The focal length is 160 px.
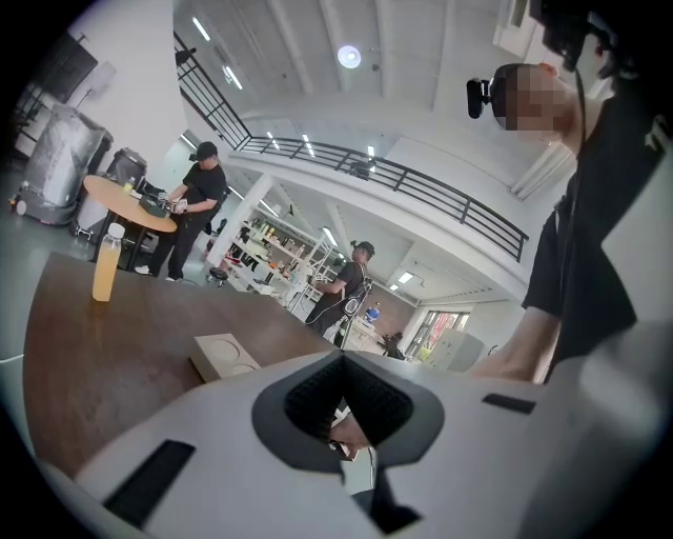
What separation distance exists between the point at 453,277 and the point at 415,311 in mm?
2984

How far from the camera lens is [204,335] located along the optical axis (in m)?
0.385

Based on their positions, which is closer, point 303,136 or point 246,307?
point 246,307

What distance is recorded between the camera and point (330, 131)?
15.477 feet

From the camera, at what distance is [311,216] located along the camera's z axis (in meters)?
5.135

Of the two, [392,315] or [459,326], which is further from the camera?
[392,315]

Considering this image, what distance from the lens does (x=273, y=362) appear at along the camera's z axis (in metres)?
0.497

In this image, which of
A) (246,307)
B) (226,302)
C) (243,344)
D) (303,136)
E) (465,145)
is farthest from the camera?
(303,136)

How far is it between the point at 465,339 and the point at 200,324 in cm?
313.4

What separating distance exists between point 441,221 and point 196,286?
8.851 feet

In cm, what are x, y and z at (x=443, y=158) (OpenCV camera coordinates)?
(223.3, -240.5, 261.5)

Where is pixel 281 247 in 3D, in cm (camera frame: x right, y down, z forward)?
(-99.0, -39.7, 264.2)

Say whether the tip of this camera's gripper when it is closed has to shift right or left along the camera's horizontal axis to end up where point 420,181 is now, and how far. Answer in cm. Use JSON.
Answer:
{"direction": "right", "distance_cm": 149.3}

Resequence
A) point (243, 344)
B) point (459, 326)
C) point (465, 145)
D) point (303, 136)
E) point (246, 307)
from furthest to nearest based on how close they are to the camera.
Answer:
point (303, 136)
point (459, 326)
point (465, 145)
point (246, 307)
point (243, 344)

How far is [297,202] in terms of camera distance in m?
4.694

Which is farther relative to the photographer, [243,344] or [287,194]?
[287,194]

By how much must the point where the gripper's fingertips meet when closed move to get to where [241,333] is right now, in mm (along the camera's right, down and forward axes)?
(-380, 185, 421)

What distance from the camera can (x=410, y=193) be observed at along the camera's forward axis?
251.3cm

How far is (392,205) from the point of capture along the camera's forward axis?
2277 mm

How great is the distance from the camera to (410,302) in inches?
222.21

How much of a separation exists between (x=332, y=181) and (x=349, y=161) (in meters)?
1.008

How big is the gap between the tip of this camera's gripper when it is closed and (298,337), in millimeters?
800

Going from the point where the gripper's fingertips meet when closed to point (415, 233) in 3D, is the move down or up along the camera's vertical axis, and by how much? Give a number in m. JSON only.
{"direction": "up", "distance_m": 0.601}

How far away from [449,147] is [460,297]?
3631mm

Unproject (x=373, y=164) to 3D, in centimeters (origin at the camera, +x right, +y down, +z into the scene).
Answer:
(69.1, -208.8, 275.1)

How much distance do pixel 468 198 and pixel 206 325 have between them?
3.585 meters

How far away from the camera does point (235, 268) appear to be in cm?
275.9
